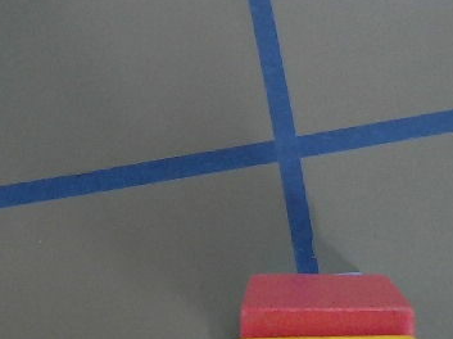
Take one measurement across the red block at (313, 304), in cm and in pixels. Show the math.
Real span ≈ 5.3 cm
Endpoints: (243, 306), (409, 303)
Span in the image = √((409 - 243)² + (306 - 303)²) = 166 px
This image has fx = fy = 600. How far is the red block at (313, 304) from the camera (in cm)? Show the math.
Distance from the camera = focal length × real span / span in the image = 600 × 5.3 / 166 = 19.2 cm
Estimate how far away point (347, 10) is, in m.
0.270
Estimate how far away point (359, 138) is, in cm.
27.0
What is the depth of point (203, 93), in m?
0.271
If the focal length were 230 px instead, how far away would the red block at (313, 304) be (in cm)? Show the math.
Distance from the camera = focal length × real span / span in the image = 230 × 5.3 / 166 = 7.3 cm
